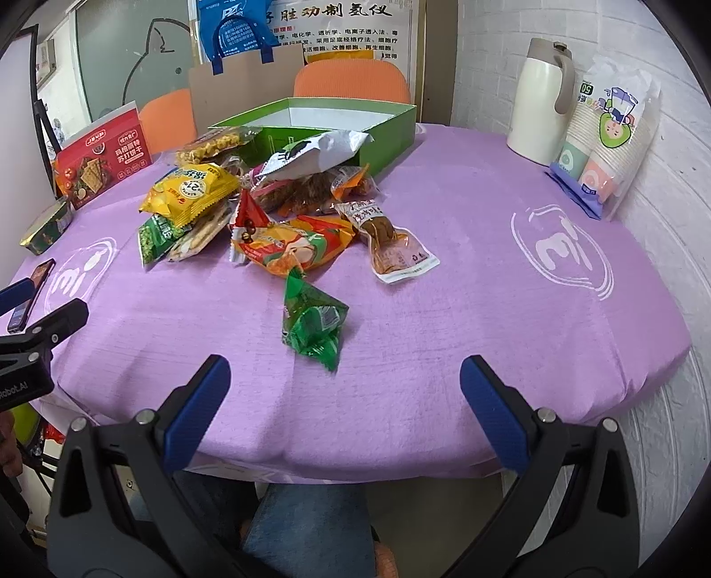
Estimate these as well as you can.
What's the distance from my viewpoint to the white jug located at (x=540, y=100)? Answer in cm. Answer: Somewhere near 31.1 centimeters.
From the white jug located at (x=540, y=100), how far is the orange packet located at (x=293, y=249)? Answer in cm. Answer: Roughly 50.3 centimeters in a straight line.
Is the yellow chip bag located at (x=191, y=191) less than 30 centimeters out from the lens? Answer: yes
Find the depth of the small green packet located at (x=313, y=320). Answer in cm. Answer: Close to 14.5 centimeters.
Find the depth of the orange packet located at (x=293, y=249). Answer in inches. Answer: Somewhere near 7.5 inches.
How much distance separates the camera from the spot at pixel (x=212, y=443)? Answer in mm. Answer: The depth is 125 millimeters.
